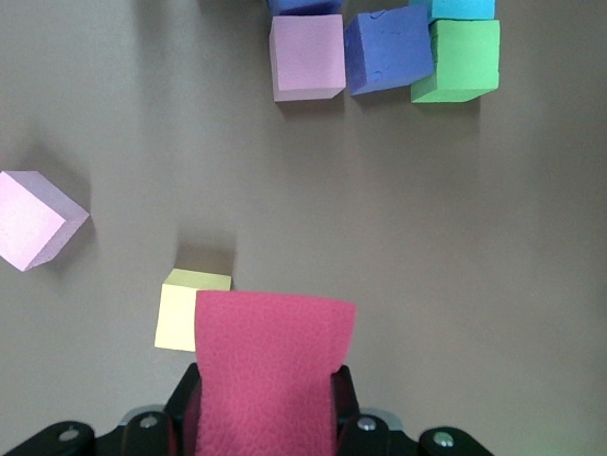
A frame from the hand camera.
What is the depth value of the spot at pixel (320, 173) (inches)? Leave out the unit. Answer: 17
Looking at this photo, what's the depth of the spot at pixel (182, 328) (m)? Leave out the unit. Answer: 0.38
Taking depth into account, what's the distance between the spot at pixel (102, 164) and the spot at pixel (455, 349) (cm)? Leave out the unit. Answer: 43
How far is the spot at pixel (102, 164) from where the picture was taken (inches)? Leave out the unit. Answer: 16
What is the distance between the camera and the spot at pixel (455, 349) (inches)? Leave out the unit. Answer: 19
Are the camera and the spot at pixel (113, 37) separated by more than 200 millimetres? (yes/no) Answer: yes
